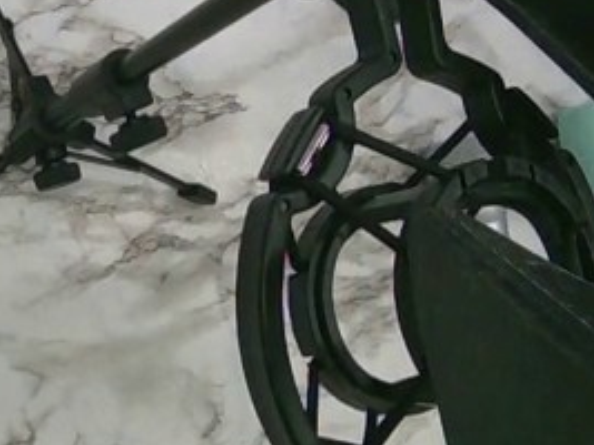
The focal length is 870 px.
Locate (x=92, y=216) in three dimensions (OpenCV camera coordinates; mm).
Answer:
(-109, -3, 456)

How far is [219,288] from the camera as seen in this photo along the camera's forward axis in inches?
19.46

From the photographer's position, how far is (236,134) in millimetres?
511

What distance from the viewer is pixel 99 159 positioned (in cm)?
44.0

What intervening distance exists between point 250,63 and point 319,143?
340 mm

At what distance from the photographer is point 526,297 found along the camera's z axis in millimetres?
106

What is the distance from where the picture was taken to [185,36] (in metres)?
0.263

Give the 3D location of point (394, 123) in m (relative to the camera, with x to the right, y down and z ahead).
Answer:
(0.063, -0.066, 0.577)

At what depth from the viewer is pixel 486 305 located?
0.384ft

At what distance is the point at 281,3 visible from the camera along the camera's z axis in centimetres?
53.8

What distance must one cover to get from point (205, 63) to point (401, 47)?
323mm

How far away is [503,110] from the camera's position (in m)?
0.196

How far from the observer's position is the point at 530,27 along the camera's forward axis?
17.6cm

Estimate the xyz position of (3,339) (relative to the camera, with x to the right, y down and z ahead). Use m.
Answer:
(-0.145, 0.058, 0.426)

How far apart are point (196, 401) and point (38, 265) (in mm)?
114

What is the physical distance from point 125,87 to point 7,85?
15.9cm
